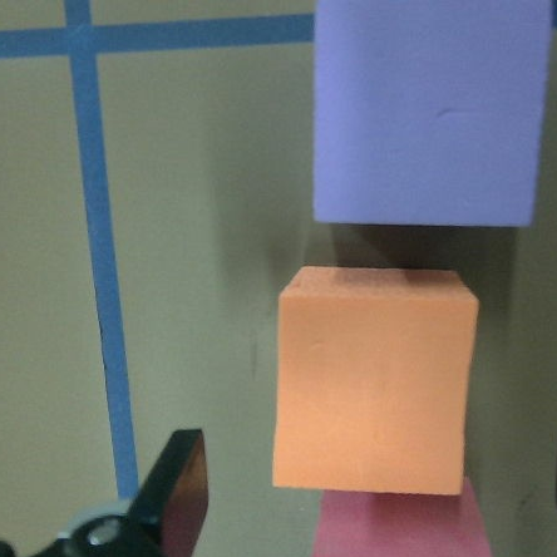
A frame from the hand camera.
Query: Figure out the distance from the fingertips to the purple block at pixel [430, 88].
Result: My estimate: 9.4 centimeters.
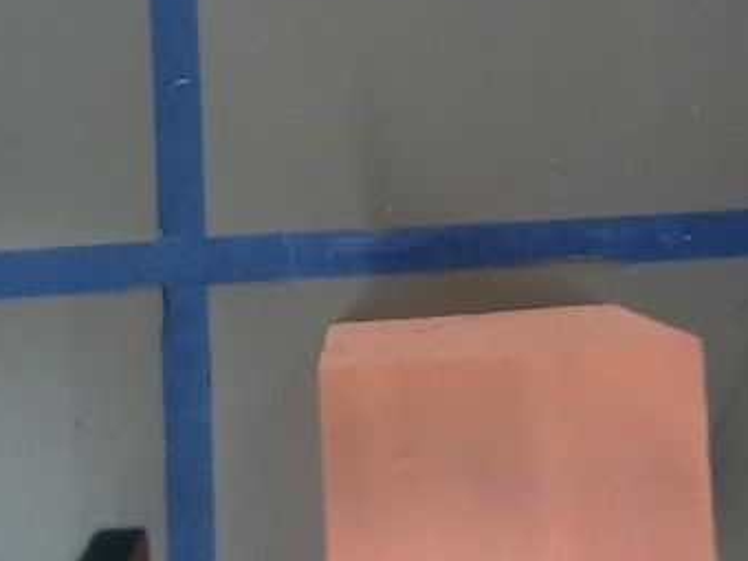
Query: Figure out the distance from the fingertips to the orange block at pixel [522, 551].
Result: My estimate: 1.3 centimeters.
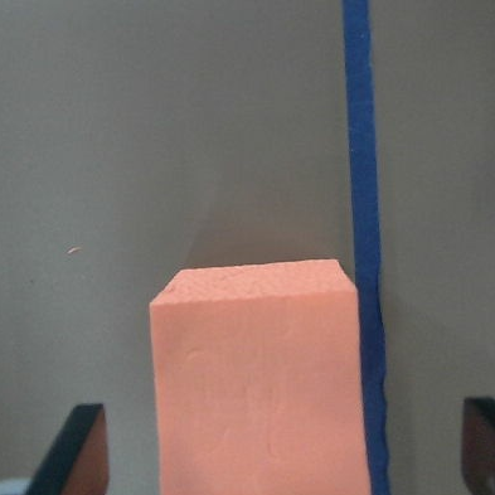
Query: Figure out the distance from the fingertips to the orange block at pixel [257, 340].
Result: My estimate: 2.1 centimeters.
